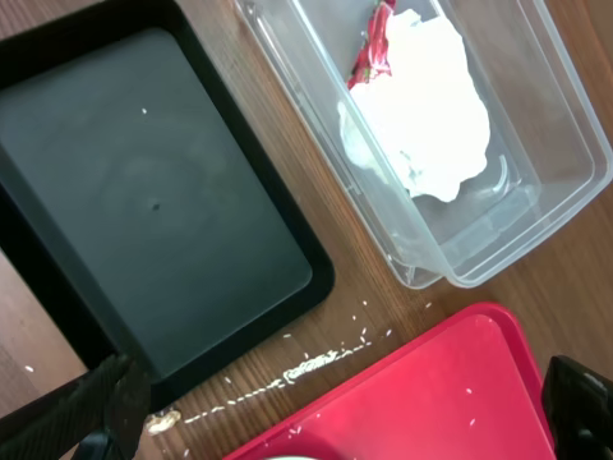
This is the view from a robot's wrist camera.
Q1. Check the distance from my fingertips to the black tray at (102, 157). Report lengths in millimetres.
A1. 307

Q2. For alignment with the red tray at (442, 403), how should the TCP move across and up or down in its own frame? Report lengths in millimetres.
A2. 96 right; 258 down

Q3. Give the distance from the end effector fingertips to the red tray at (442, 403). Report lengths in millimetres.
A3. 352

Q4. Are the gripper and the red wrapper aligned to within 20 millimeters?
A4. no

